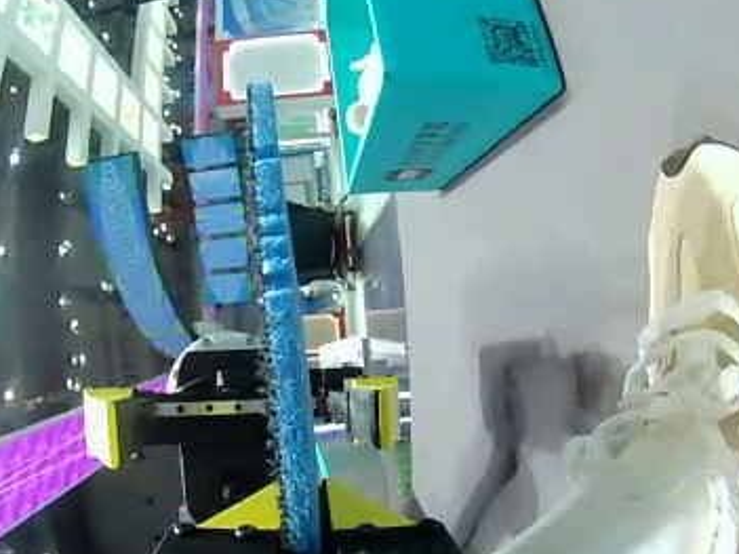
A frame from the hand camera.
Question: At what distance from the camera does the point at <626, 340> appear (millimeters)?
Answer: It's about 254 millimeters away.

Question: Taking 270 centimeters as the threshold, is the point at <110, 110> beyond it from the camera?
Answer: Yep

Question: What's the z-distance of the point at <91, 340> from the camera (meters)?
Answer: Somewhere near 6.183 meters.

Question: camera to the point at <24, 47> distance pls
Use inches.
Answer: It's 170.7 inches away.

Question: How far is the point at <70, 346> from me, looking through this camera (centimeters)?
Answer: Roughly 566.0 centimeters.

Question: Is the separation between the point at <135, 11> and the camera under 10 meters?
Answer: Yep

